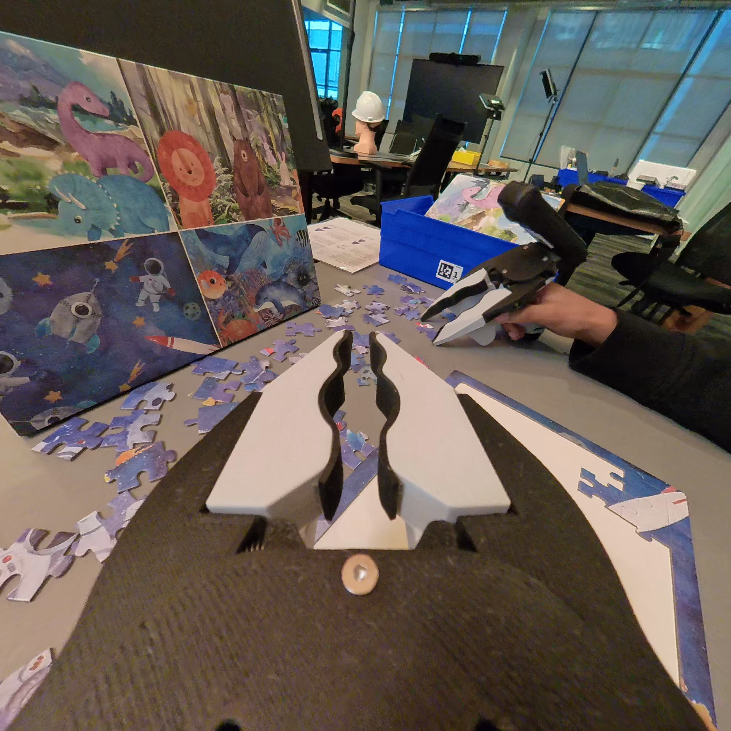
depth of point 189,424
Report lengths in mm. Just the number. 235
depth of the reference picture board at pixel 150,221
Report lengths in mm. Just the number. 243
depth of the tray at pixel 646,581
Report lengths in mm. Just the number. 196
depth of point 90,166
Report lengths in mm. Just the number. 209
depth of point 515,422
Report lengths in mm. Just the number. 294
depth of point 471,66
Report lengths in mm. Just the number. 4584
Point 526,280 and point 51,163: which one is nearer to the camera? point 51,163
